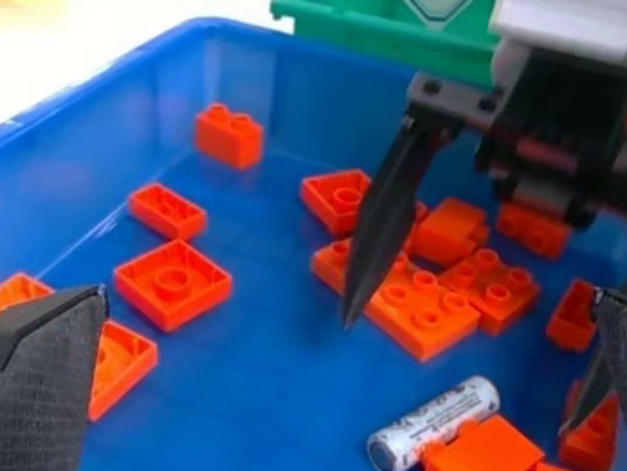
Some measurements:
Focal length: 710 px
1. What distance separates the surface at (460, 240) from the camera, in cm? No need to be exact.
28 cm.
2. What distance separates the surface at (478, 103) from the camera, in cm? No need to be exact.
23 cm.
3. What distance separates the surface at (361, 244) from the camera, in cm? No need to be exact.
24 cm.
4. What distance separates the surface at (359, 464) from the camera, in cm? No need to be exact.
21 cm.
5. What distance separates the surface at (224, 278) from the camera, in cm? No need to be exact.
25 cm.
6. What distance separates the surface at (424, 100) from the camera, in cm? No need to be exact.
24 cm.
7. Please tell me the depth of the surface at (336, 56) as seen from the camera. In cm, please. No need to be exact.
32 cm.
